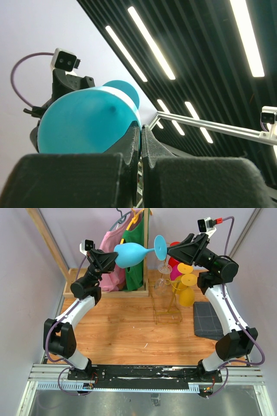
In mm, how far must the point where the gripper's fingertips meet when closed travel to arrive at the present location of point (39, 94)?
708

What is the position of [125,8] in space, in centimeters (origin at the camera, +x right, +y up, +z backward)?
(-22.2, 138.8, -241.1)

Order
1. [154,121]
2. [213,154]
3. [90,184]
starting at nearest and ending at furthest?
[90,184], [154,121], [213,154]

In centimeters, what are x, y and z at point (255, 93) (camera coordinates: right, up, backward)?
(138.6, 14.8, -203.4)

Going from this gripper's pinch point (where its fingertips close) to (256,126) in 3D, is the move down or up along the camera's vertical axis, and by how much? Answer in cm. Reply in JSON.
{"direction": "down", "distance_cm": 27.7}

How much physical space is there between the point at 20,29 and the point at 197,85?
2.365m

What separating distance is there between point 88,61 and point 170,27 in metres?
1.710

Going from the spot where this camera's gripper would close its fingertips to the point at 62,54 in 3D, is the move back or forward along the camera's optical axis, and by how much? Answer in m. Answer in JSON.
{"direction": "forward", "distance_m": 0.216}

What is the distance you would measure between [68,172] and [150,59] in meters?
2.928

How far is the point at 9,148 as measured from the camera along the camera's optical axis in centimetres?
66.6

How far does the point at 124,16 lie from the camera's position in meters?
2.521

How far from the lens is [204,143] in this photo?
3875 mm

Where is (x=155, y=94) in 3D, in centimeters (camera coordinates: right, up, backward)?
(30.7, 24.1, -362.5)

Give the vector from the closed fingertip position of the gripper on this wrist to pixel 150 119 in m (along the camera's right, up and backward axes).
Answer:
(0.057, -0.070, -0.943)

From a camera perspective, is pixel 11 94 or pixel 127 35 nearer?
pixel 11 94

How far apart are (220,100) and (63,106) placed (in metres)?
2.731

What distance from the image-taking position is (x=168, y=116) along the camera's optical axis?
1015 mm

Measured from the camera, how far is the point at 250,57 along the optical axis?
165.2cm

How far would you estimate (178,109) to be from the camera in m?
3.473

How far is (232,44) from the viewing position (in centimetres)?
179.4

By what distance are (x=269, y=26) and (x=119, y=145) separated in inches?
78.10

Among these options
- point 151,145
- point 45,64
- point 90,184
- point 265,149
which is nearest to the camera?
point 90,184

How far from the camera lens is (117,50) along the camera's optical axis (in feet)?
10.716

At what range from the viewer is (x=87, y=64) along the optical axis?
816mm

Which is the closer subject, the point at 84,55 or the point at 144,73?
the point at 84,55

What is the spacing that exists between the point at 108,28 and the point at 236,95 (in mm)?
2307

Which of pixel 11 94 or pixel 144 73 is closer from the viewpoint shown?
pixel 11 94
